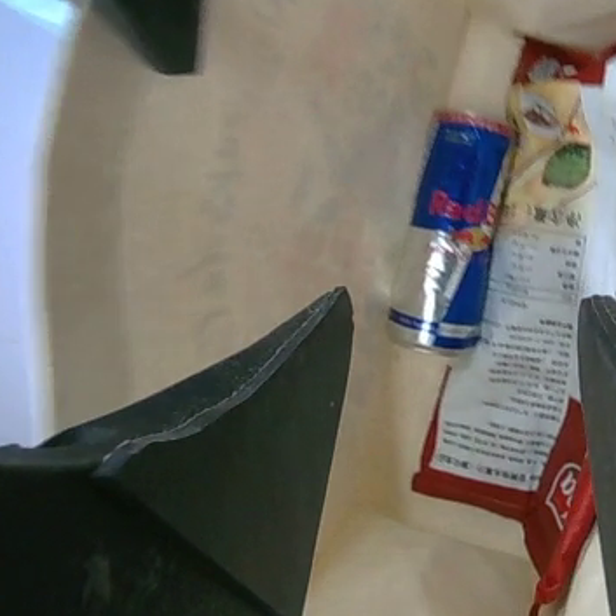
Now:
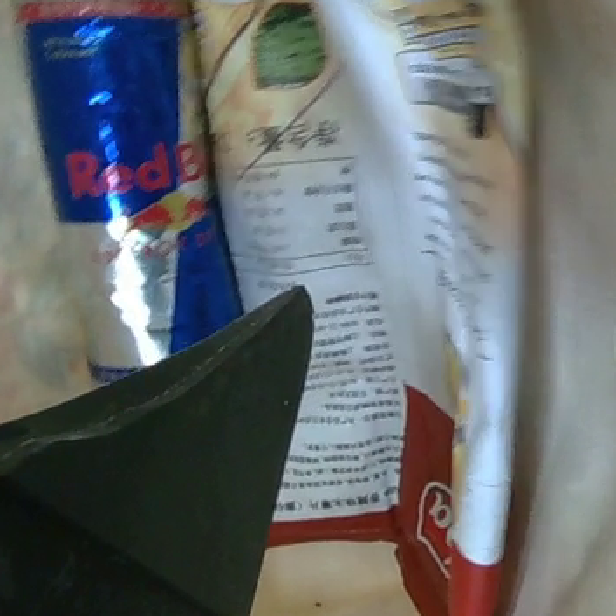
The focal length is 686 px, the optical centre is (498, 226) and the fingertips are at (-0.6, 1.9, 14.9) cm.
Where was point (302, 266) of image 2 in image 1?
[533, 294]
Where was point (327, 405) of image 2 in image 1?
[512, 398]
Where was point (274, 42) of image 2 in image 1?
[560, 163]
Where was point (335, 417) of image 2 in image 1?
[516, 408]
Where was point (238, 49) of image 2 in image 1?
[539, 162]
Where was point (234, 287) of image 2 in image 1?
[483, 299]
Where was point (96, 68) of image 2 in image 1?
[465, 152]
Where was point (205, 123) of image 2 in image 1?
[503, 198]
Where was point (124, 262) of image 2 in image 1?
[439, 256]
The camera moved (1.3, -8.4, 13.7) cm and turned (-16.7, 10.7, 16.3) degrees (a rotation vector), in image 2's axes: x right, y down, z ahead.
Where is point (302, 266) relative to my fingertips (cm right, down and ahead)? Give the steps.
Match in image 1: (533, 294)
Lens distortion: small
With the camera's turn undone = (533, 294) rotated by (16.7, -10.7, -16.3) degrees = (394, 100)
Disparity in y = 100 - 266 = -166 px
Pixels from centre = 100 - 226 = -126 px
Depth = (focal length · move down - pixels from centre · move ahead) / disparity = (686 · (-8.4) - (-126) · 13.7) / (-166) = (-5762.4 - (-1726.2)) / (-166) = -4036.2 / (-166) = 24.3 cm
Right of the camera = (x - centre x) · depth / focal length = (302 - 498) · 24.3 / 686 = -6.9 cm
Down from the camera = (y - centre y) · depth / focal length = (266 - 226) · 24.3 / 686 = 1.4 cm
Offset = (right, down, depth) - fingertips = (-6.9, 1.4, 24.3) - (-0.6, 1.9, 14.9) = (-6.3, -0.5, 9.4) cm
Would the fingertips close on that exact spot? no
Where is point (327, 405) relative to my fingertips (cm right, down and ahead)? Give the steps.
Match in image 1: (512, 398)
Lens distortion: small
With the camera's turn undone = (512, 398) rotated by (16.7, -10.7, -16.3) degrees = (404, 205)
Disparity in y = 205 - 405 = -200 px
Pixels from centre = 205 - 226 = -21 px
Depth = (focal length · move down - pixels from centre · move ahead) / disparity = (686 · (-8.4) - (-21) · 13.7) / (-200) = (-5762.4 - (-287.7)) / (-200) = -5474.7 / (-200) = 27.4 cm
Right of the camera = (x - centre x) · depth / focal length = (327 - 498) · 27.4 / 686 = -6.8 cm
Down from the camera = (y - centre y) · depth / focal length = (405 - 226) · 27.4 / 686 = 7.1 cm
Offset = (right, down, depth) - fingertips = (-6.8, 7.1, 27.4) - (-0.6, 1.9, 14.9) = (-6.2, 5.2, 12.5) cm
Would the fingertips close on that exact spot? no
